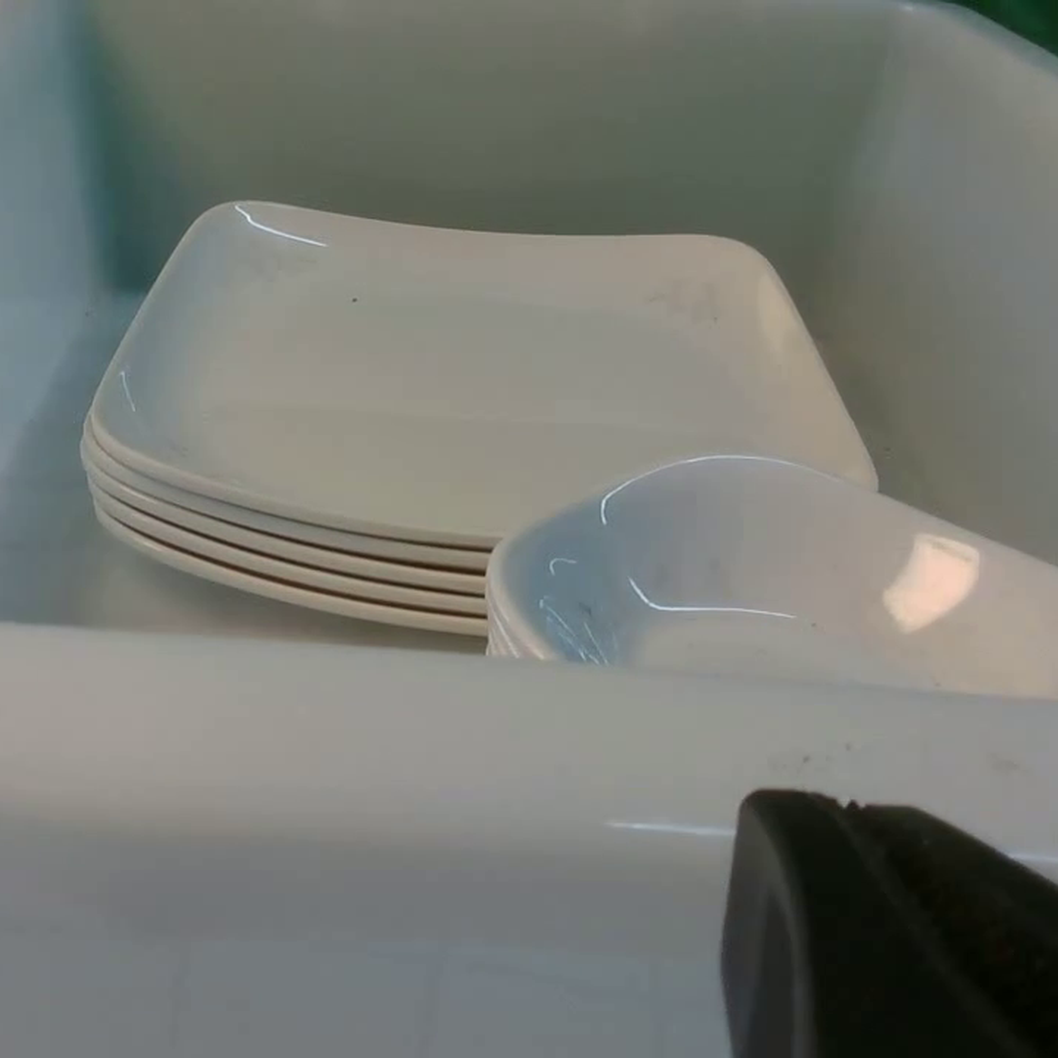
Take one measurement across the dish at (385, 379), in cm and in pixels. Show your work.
Real size ≈ 23.8 cm
Edges: (116, 357), (844, 410)
Apparent size = √((844 − 116)² + (410 − 357)²) = 730 px
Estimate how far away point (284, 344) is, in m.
0.494
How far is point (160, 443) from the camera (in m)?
0.413
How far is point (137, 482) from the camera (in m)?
0.369
